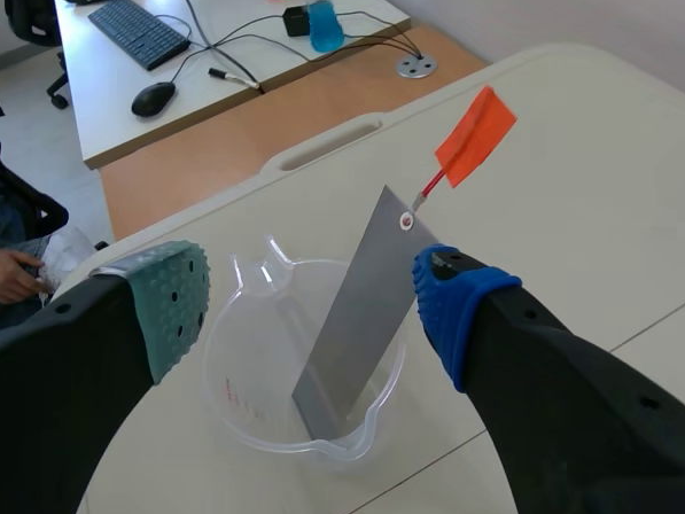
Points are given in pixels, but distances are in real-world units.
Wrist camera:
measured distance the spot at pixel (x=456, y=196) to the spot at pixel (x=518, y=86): 14.7 centimeters
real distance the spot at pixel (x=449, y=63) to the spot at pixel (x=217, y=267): 65.6 centimeters
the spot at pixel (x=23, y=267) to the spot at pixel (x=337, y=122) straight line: 70.2 centimeters
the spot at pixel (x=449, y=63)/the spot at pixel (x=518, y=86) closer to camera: the spot at pixel (x=518, y=86)
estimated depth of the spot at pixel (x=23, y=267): 91.4 centimeters
